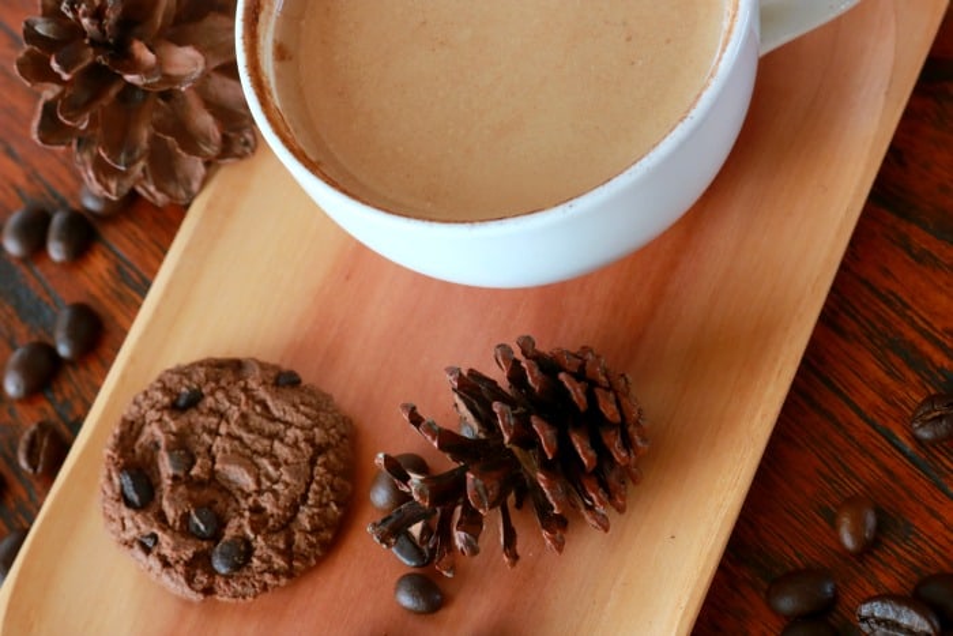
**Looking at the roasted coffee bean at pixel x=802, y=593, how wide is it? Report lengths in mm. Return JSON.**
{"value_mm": 9}

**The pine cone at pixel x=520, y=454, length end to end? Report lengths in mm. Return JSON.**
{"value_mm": 54}

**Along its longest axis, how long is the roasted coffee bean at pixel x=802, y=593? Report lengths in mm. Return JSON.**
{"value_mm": 13}

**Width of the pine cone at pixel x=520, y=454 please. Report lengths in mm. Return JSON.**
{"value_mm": 36}

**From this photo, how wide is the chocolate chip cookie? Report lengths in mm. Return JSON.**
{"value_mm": 51}

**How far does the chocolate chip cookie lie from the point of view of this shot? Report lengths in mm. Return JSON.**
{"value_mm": 356}

